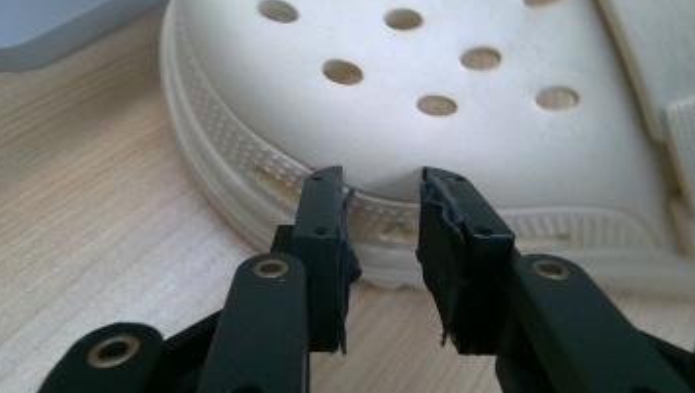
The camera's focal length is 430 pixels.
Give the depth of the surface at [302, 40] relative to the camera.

Around 5.0 inches.

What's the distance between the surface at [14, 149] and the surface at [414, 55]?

5.4 inches or so.

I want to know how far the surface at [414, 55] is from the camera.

Depth: 5.1 inches.

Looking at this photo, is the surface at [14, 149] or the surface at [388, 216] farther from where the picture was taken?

the surface at [14, 149]

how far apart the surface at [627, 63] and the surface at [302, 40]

Best guess: 3.5 inches.

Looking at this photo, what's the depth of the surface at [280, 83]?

The depth is 4.8 inches.

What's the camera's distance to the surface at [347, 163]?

Maybe 4.4 inches.

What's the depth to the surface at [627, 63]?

Roughly 4.5 inches from the viewpoint.

